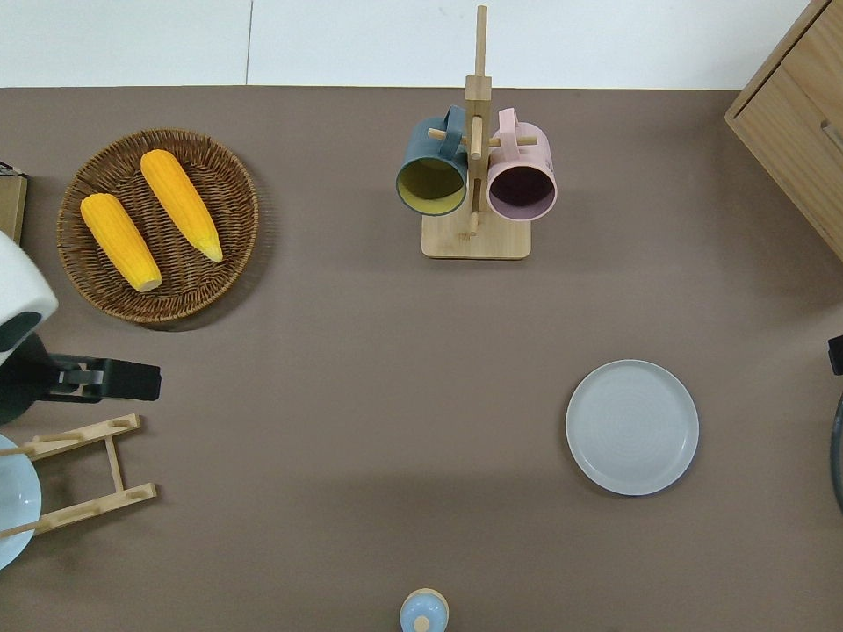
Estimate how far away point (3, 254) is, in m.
0.35
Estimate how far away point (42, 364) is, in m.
0.41
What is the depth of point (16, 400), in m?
0.39
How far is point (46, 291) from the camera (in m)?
0.35
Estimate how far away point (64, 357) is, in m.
0.45
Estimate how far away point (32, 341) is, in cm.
40.5
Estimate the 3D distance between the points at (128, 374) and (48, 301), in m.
0.11
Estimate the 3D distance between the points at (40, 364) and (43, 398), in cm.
4.2
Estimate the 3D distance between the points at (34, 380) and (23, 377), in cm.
1.0
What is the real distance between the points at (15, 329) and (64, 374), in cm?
9.1
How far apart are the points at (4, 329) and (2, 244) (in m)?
0.05
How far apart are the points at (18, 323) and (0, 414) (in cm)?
8.6
